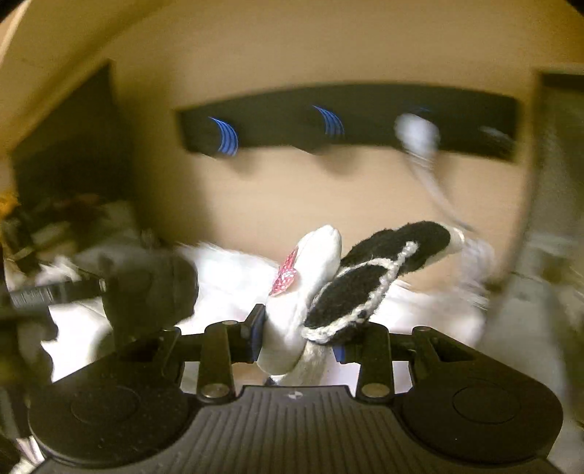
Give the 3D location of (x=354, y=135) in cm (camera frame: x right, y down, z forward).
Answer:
(6.9, -13.6, 29.6)

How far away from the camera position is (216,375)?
0.06m

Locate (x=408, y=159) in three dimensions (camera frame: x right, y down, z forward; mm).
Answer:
(138, -112, 301)

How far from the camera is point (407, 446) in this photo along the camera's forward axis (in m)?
0.04

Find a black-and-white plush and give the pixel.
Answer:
(328, 277)

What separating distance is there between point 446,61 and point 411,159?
13.4cm

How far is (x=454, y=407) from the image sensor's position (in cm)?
4.7

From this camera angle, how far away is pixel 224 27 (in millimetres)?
272

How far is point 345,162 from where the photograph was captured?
332mm

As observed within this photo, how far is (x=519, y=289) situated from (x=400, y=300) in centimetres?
18.3

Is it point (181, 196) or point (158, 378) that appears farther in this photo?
point (181, 196)

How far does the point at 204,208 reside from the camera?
0.45m

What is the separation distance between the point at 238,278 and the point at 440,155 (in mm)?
354

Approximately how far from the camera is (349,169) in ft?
1.10

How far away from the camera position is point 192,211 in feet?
1.50

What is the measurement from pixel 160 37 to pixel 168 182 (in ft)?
0.89

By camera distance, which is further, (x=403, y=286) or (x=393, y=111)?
(x=403, y=286)

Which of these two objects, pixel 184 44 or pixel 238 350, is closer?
pixel 238 350
